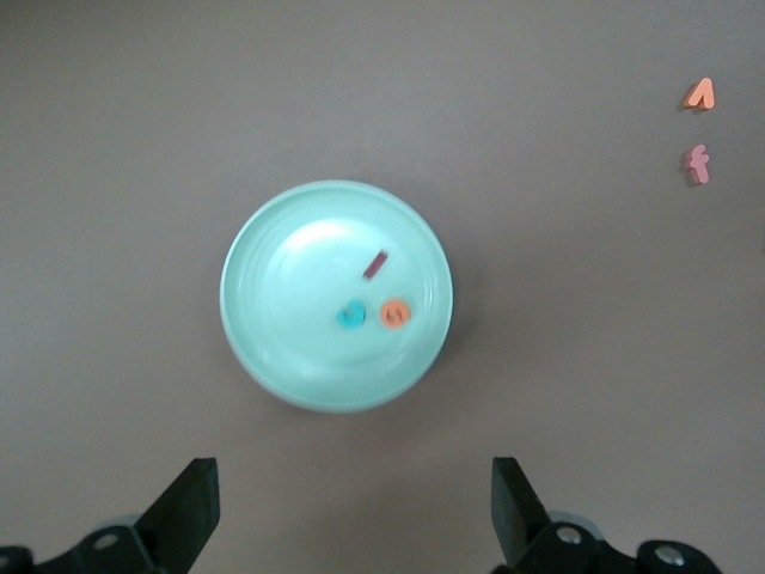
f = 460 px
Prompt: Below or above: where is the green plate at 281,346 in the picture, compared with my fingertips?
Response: In the picture, the green plate at 281,346 is above the fingertips.

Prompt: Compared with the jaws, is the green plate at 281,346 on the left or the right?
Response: From what I can see, left.

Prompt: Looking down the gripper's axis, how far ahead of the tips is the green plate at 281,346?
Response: Still 25.5 centimeters.

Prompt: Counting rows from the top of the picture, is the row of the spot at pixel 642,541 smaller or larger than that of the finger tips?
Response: The row number is larger for the spot at pixel 642,541.

